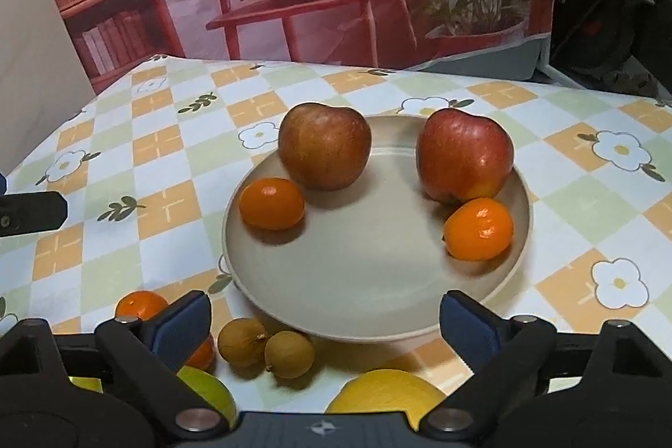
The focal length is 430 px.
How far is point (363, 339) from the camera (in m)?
0.196
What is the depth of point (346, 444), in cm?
5.1
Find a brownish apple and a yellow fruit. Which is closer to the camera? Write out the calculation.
Brownish apple: at (324, 144), depth: about 27.7 cm
Yellow fruit: at (289, 352), depth: about 20.1 cm
Comparison: 20.1 < 27.7
Closer to the camera: yellow fruit
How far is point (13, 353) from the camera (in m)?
0.066
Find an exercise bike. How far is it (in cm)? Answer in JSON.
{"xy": [618, 9], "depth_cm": 90.1}
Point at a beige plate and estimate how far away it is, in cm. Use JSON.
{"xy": [365, 269], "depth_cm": 25.7}
